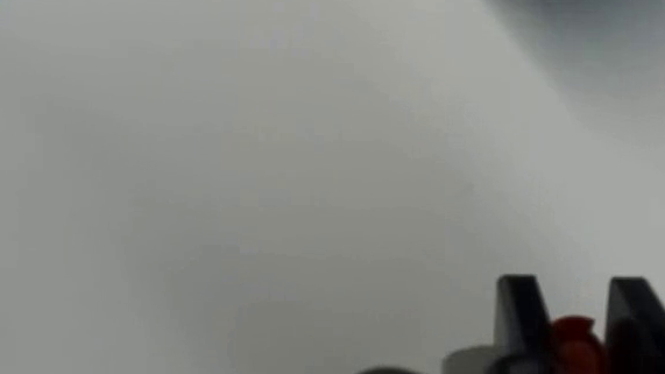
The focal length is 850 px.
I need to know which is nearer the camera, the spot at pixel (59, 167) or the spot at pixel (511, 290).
The spot at pixel (511, 290)
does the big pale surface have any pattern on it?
no, just plain with soft shadows
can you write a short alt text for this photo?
a blurry wrist-camera view of a mostly plain pale grey surface, with dark prongs and a bit of red in the bottom right corner.
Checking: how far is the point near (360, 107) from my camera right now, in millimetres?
316 millimetres
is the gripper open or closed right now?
it looks open, since there's a gap between the two dark fingers.
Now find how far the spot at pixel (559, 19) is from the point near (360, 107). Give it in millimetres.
78 millimetres
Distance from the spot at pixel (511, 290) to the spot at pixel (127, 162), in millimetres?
203 millimetres
